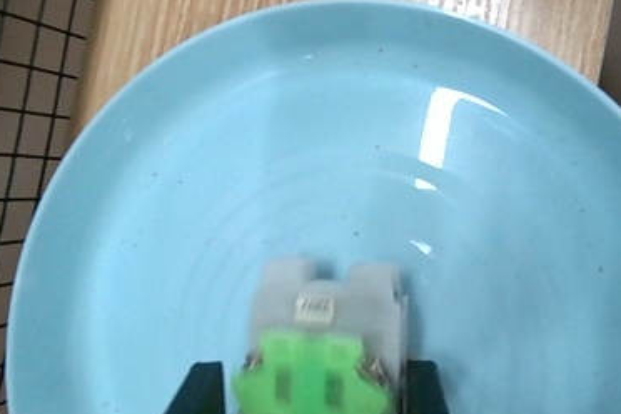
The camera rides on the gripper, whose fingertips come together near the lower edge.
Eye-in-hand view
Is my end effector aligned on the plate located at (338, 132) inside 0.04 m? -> No.
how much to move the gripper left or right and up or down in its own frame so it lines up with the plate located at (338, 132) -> Right by 0.005 m, then up by 0.066 m.
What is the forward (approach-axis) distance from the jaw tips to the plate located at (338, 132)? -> 0.019 m.
